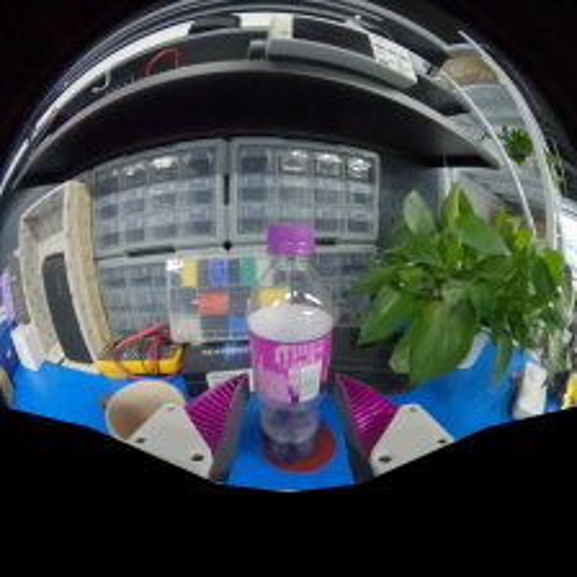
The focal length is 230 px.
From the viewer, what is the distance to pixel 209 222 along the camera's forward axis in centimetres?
34.1

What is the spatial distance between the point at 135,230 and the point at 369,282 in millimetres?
403

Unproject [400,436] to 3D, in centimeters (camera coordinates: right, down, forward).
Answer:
(4.7, 6.3, 7.0)

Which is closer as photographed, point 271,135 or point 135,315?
point 135,315

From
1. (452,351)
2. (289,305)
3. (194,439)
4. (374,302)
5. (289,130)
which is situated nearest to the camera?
(194,439)

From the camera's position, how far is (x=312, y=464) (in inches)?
7.40

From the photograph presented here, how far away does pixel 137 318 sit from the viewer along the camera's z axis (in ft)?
1.196

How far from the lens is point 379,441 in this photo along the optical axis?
71mm

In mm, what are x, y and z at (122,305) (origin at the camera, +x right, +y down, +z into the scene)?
(-325, 34, 349)

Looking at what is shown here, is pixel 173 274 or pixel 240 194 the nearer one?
pixel 173 274

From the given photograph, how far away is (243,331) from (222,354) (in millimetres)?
48

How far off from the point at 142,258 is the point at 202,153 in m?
0.206

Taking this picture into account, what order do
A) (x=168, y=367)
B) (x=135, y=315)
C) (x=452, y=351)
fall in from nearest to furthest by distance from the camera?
(x=452, y=351)
(x=168, y=367)
(x=135, y=315)

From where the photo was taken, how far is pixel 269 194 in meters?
0.347

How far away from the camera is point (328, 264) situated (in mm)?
412

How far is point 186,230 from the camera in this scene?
33.7cm

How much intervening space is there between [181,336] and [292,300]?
26.3cm

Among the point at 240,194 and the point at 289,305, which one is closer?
the point at 289,305

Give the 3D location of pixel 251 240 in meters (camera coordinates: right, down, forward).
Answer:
(-0.063, -0.077, 0.364)

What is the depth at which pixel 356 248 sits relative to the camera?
1.350ft

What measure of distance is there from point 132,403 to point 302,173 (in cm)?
41.0

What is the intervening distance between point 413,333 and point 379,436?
0.177 meters

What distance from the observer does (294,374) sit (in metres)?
0.139
